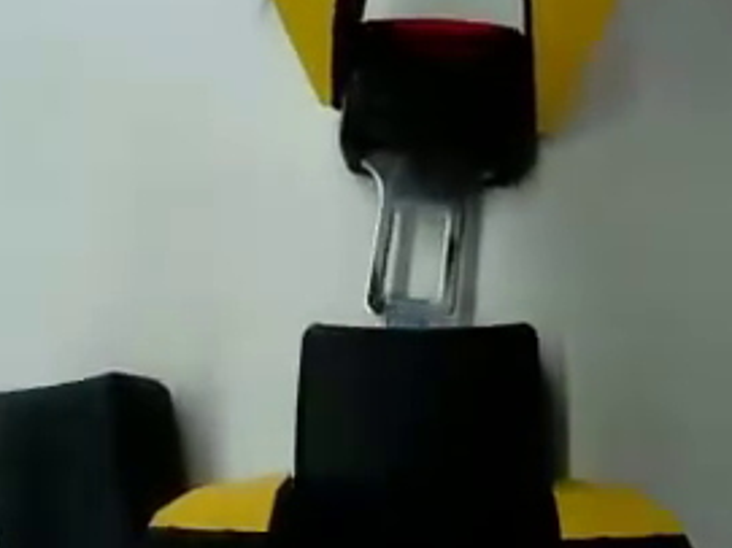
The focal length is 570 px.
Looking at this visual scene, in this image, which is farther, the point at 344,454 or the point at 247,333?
the point at 247,333

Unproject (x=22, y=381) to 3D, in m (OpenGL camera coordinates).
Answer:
(-0.108, -0.037, -0.155)

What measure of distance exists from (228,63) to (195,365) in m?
0.105

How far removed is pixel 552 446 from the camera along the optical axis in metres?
0.129

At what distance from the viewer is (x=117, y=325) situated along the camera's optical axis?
15.7 cm

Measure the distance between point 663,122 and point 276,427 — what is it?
0.142 meters

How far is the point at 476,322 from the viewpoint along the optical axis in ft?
0.468

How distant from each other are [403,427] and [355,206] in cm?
7.2

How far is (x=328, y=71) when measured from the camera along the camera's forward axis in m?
0.150

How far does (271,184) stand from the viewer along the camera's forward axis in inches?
6.52

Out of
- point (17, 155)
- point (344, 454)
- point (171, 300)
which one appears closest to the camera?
point (344, 454)

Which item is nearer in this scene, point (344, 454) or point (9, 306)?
point (344, 454)

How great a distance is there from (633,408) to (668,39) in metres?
0.126

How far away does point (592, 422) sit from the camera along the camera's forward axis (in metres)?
0.129

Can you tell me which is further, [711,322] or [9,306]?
[9,306]

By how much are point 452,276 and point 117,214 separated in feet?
0.350

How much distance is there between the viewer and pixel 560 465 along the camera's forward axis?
12.7cm

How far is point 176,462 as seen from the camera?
0.451ft

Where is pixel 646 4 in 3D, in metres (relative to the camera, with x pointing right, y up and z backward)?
(0.101, 0.096, -0.171)

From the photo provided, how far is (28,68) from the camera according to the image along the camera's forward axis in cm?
20.6

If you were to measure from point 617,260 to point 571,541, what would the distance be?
0.086m

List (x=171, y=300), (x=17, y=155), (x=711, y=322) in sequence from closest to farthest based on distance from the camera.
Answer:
1. (x=711, y=322)
2. (x=171, y=300)
3. (x=17, y=155)

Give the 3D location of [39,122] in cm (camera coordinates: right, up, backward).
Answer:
(-13.0, 5.5, -19.2)
